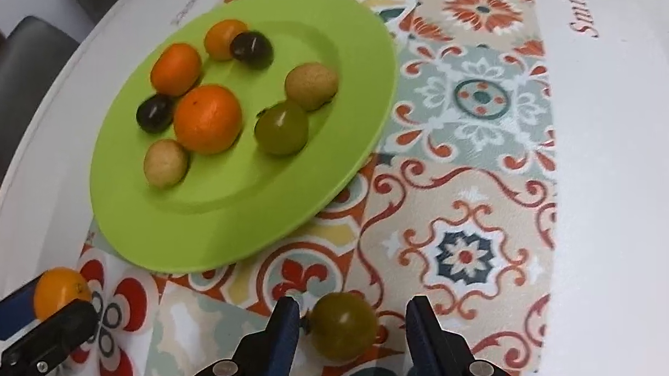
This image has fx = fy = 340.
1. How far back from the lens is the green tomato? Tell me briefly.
About 12.1 centimetres from the camera.
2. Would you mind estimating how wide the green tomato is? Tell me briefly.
Roughly 2.8 centimetres.
